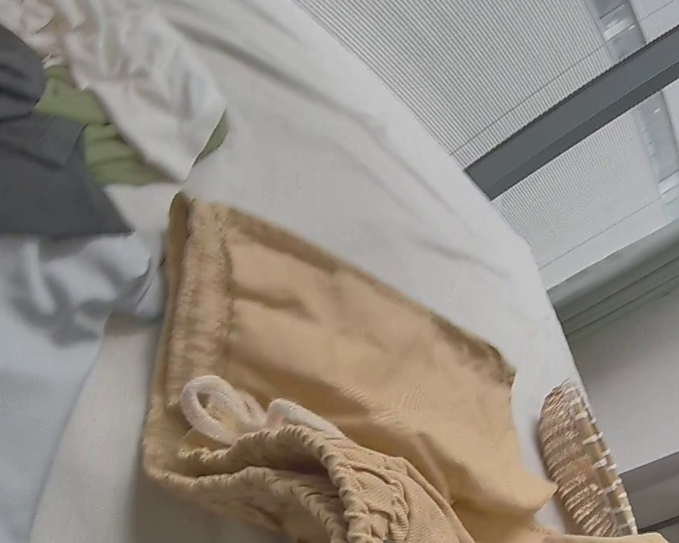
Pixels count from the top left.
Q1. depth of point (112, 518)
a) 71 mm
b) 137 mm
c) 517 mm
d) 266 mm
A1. b) 137 mm

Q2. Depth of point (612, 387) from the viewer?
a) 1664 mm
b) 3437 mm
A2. a) 1664 mm

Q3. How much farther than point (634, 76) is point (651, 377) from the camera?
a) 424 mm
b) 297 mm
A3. a) 424 mm

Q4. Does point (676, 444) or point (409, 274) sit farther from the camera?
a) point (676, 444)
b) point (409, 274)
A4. a) point (676, 444)

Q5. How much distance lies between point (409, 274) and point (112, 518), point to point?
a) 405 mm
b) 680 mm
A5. a) 405 mm

